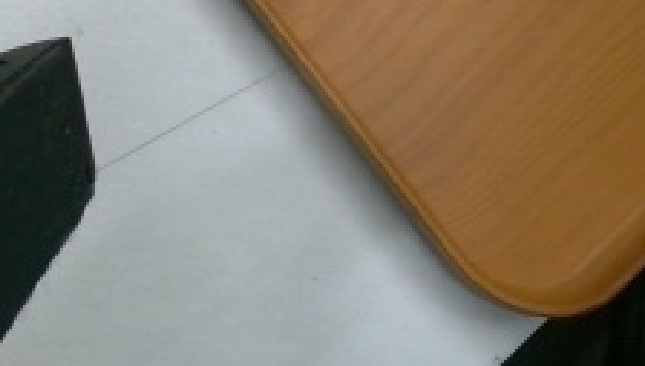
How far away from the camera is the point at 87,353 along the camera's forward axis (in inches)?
6.23

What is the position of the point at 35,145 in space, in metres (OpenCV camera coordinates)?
(-0.035, -0.005, 0.078)

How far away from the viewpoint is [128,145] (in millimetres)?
178

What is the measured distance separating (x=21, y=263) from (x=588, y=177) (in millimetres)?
169

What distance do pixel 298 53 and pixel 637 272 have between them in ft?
0.396

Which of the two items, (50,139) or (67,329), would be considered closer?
(50,139)

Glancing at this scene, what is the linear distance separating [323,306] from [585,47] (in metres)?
0.129

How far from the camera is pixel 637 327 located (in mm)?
180

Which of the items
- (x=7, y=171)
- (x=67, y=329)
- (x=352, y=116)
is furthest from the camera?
(x=352, y=116)

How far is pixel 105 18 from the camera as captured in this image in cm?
19.1

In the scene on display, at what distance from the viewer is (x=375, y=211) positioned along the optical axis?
7.23 inches

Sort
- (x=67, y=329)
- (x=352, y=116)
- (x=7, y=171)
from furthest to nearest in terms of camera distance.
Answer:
(x=352, y=116) → (x=67, y=329) → (x=7, y=171)

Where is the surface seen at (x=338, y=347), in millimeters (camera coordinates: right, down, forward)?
(4, 43, 168)

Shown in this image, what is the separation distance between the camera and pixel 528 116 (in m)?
0.200

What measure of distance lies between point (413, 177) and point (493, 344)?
52 millimetres

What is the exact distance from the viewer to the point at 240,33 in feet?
0.646

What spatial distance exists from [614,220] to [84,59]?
0.551 feet

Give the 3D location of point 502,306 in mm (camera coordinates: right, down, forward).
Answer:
(49, 33, 172)

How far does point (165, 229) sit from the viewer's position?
0.563 ft

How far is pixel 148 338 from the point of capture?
0.162 metres

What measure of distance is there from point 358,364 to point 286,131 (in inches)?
2.71

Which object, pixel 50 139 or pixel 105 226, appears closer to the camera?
pixel 50 139
